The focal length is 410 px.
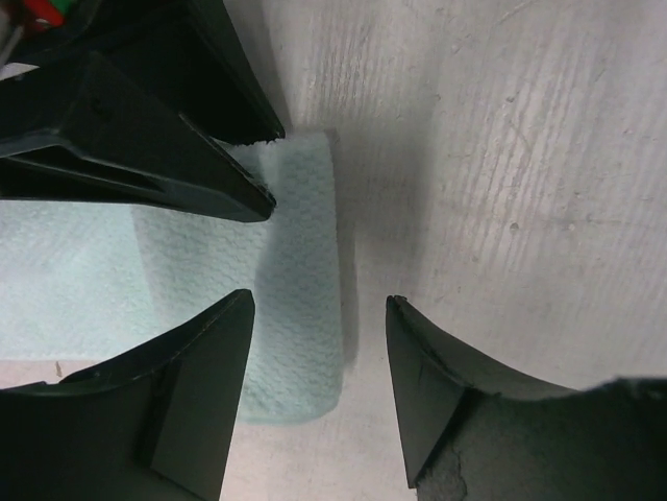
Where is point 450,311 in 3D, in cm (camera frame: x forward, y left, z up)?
(18.6, -5.4, -2.6)

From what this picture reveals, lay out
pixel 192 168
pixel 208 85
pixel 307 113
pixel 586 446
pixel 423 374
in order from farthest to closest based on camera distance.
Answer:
pixel 307 113 > pixel 208 85 > pixel 192 168 > pixel 423 374 > pixel 586 446

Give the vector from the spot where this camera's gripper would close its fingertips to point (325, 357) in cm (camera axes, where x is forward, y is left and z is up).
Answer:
(2.5, -0.3, -2.6)

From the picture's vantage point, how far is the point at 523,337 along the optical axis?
0.605ft

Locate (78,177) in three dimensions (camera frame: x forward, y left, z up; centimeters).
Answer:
(12.3, 7.7, 2.3)

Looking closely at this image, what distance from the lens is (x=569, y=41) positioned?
0.447 ft

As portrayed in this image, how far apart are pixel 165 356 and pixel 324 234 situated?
0.091 metres

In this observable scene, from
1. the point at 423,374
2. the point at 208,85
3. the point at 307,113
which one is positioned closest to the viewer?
the point at 423,374

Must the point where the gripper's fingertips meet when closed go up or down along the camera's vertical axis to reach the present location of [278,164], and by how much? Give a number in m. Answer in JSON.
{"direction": "up", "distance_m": 0.052}

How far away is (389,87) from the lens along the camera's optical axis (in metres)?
0.153

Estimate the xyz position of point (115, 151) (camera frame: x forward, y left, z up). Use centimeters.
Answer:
(8.7, 4.6, 2.2)

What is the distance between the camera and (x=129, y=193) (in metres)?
0.131

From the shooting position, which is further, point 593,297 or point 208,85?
point 593,297

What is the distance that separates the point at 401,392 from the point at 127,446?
0.247ft

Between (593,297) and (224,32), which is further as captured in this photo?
(593,297)

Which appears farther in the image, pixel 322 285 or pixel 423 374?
pixel 322 285

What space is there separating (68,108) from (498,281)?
0.162 meters

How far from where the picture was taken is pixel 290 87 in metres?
0.160

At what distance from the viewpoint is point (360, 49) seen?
150 millimetres

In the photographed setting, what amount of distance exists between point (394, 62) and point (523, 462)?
138 millimetres

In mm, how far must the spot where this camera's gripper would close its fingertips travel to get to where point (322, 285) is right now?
19

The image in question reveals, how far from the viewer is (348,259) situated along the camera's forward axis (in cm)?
18.5

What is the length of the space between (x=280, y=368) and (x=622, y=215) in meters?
0.149

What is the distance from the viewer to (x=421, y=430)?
9.2 cm

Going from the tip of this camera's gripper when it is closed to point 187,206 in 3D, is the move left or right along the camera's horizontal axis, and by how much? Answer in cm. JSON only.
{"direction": "left", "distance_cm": 4.3}

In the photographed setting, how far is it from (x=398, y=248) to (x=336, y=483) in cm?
16.1

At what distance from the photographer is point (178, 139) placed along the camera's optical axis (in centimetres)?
10.6
